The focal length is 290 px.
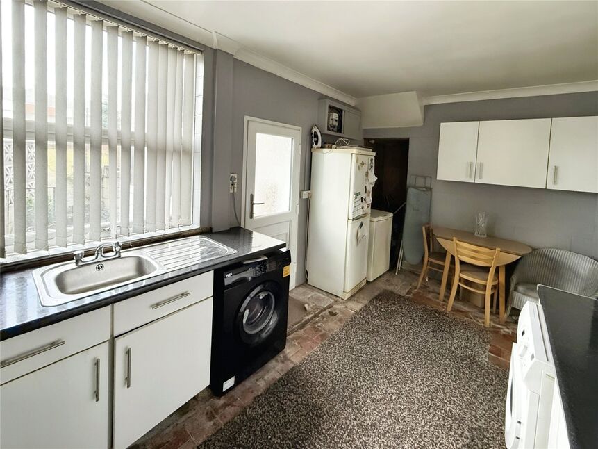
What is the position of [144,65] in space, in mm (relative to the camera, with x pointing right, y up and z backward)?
(-1004, 1033, -1919)

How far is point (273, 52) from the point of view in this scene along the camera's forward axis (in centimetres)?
248

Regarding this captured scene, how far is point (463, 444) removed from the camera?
166 cm

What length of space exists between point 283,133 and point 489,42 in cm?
183

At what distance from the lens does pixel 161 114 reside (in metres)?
2.06

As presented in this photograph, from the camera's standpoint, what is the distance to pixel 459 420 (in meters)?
1.81

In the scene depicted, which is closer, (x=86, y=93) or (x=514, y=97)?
(x=86, y=93)

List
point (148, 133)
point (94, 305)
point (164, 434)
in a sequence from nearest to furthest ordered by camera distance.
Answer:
point (94, 305) < point (164, 434) < point (148, 133)

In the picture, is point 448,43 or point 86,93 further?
point 448,43

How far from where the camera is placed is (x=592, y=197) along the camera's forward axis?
2.92 meters

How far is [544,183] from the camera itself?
291 cm

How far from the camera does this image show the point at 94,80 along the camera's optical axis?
5.62 ft

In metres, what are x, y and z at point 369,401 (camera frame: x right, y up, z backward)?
(0.46, -1.15, -1.92)

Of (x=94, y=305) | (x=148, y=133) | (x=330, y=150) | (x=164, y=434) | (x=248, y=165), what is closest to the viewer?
(x=94, y=305)

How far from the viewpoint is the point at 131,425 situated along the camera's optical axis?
1479 millimetres

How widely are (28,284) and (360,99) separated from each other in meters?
3.91

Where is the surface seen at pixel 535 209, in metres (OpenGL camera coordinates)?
(2.60, 0.16, -3.23)

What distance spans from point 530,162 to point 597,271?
3.86 ft

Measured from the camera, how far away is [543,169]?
290cm

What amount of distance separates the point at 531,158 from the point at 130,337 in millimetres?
3697

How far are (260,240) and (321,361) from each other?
105 centimetres

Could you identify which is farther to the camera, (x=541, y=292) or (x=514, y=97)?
(x=514, y=97)

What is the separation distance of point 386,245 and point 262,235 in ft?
7.08
